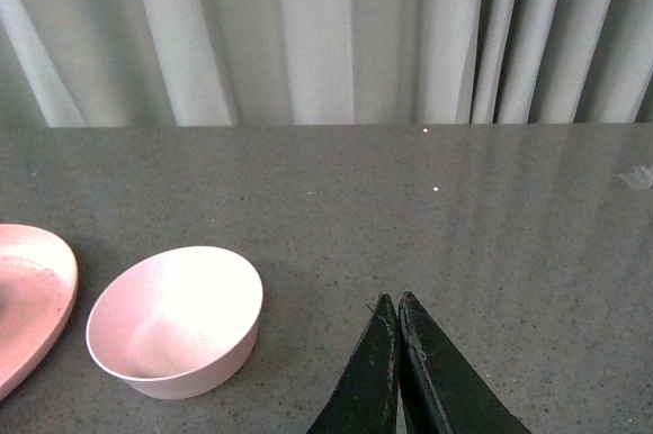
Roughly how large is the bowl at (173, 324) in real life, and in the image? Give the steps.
Physical size: about 11.8 cm
Edges: (136, 388), (222, 248)
Size in pixels = sqrt((222 - 136)^2 + (388 - 248)^2) = 164 px
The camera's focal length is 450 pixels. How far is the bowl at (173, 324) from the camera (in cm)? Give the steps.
Distance = focal length * physical size / size in pixels = 450 * 11.8 / 164 = 32.4 cm
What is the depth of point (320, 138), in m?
0.618
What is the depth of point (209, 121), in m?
0.644
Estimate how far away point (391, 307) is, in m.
0.093
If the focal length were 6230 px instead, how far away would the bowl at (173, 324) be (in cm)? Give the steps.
Distance = focal length * physical size / size in pixels = 6230 * 11.8 / 164 = 448.3 cm
